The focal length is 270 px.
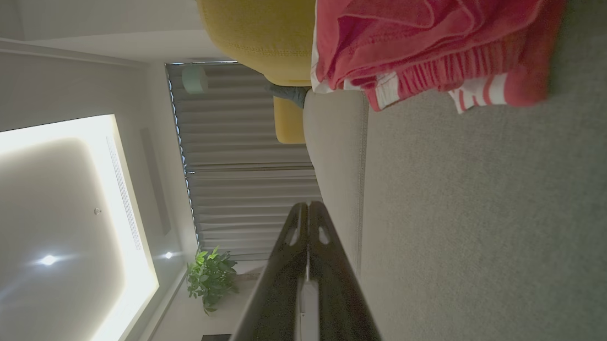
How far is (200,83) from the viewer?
321.2 centimetres

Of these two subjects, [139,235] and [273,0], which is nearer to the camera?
[273,0]

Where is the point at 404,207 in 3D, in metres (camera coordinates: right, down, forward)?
(0.099, 0.036, 0.262)

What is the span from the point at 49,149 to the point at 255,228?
8.941ft

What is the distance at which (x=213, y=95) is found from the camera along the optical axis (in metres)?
3.77

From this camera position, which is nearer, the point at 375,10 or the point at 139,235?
the point at 375,10

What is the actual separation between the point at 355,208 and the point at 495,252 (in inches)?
21.19

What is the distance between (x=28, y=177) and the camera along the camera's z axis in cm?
193.9

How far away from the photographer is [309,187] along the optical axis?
13.467 feet

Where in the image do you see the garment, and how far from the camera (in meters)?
[427, 30], 0.122 meters

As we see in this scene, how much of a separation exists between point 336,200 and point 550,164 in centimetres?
71.7

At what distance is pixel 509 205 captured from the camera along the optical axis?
0.467 ft

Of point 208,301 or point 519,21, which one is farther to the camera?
point 208,301

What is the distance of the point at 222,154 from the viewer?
13.059ft

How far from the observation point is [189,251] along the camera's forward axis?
435.5 centimetres

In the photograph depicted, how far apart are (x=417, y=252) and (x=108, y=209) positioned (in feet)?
10.98

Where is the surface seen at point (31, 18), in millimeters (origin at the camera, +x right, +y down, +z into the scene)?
(-1716, -964, 1685)

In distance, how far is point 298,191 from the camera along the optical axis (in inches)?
162.59
